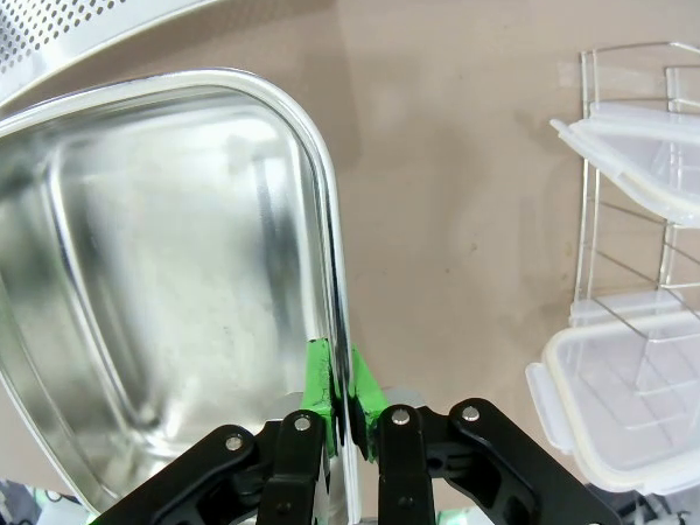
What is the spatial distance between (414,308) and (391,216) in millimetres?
72

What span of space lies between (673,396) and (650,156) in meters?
0.252

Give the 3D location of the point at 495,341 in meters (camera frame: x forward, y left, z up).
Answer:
(0.320, -0.116, -0.062)

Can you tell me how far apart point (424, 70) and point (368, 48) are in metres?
0.042

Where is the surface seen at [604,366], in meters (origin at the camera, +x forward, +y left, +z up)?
(0.326, -0.230, -0.093)

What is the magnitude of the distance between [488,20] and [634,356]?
31.4 centimetres

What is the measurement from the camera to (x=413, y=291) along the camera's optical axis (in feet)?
1.019

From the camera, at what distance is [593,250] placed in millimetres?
302

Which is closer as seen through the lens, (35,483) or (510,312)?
(510,312)

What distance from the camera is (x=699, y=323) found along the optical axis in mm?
318

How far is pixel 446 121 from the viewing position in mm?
282

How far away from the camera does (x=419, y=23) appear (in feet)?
0.868

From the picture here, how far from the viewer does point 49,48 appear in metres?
0.265

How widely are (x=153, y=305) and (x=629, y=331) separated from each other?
402 mm

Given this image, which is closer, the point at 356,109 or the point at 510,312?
the point at 356,109

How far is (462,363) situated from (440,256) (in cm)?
9.1

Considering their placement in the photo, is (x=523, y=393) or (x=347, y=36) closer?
(x=347, y=36)

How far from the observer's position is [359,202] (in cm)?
29.6

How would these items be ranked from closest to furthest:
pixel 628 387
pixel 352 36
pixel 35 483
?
pixel 352 36 → pixel 628 387 → pixel 35 483

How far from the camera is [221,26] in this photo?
0.265 m

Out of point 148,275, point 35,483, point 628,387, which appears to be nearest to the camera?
point 148,275

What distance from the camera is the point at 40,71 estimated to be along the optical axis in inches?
10.60

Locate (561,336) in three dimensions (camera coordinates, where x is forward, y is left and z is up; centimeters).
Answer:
(31.5, -17.4, -6.0)
